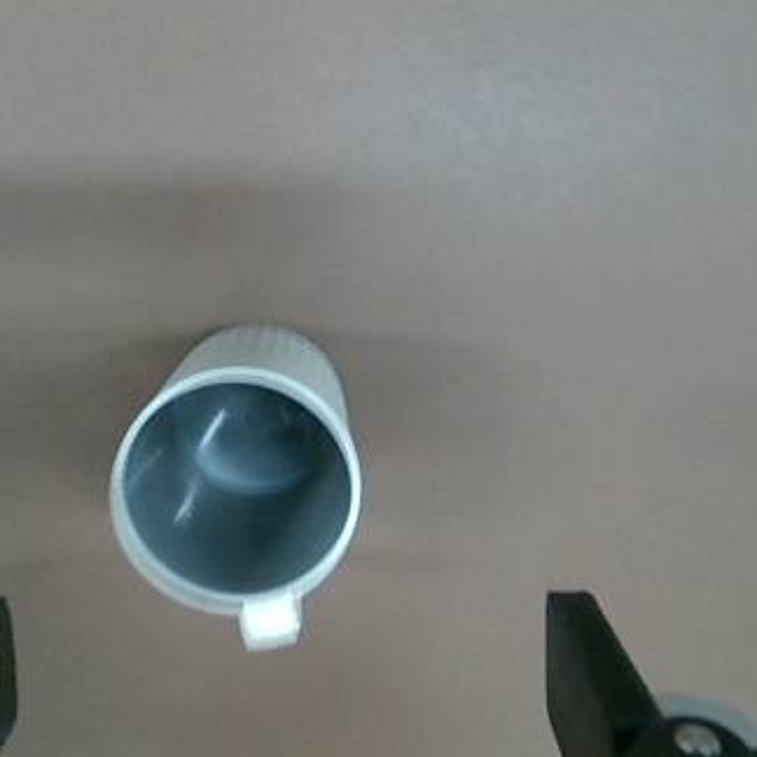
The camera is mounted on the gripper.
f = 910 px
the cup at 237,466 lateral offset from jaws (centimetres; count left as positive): +3.1
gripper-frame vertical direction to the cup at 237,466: down
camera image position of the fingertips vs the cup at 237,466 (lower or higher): lower
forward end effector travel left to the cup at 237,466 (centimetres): 21.7
